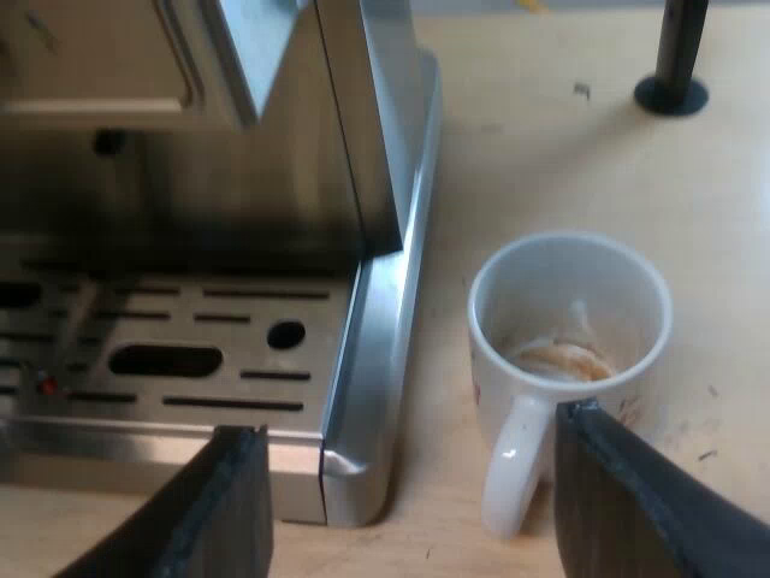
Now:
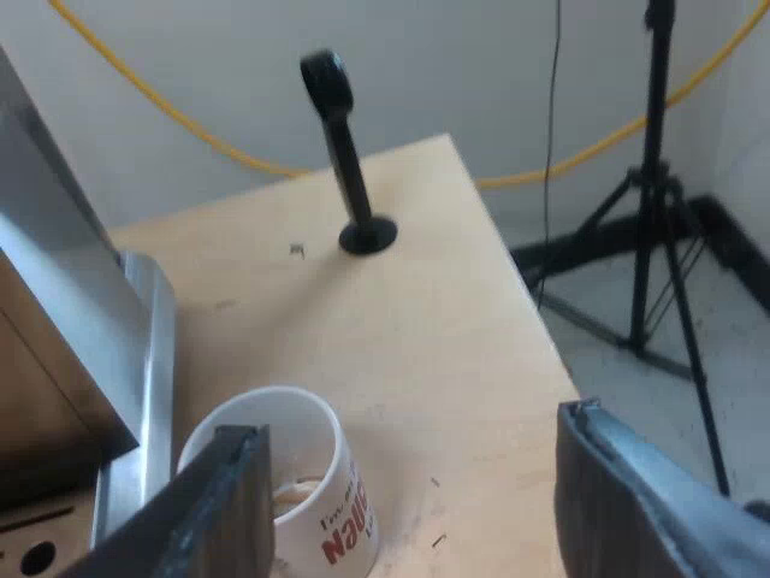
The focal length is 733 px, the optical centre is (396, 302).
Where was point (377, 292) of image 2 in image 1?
[672, 160]
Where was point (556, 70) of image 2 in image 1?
out of view
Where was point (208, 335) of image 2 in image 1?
[467, 158]
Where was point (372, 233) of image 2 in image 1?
[682, 93]
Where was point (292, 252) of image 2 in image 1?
[576, 91]
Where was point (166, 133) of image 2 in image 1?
out of view
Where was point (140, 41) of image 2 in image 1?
out of view
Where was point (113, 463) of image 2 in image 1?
[375, 260]
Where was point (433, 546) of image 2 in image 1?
[700, 459]
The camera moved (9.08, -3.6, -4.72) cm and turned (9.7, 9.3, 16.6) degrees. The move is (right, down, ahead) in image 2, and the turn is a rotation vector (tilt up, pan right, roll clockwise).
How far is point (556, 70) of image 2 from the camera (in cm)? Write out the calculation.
In image 1: out of view, so can't triangulate
Depth by eye ~ 124.5 cm
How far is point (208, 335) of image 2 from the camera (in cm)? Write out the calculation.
In image 1: (467, 158)
Lens distortion: small
With the camera's turn undone = (467, 158) rotated by (-9.7, -9.3, -16.6) degrees = (323, 285)
Parallax in x = 323 - 208 = 115 px
Pixels from centre = 323 - 396 = -73 px
Depth = (focal length * move right - pixels from centre * move ahead) / parallax = (733 * 9.08 - (-73) * (-4.72)) / 115 = (6655.64 - 344.56) / 115 = 6311.08 / 115 = 54.9 cm
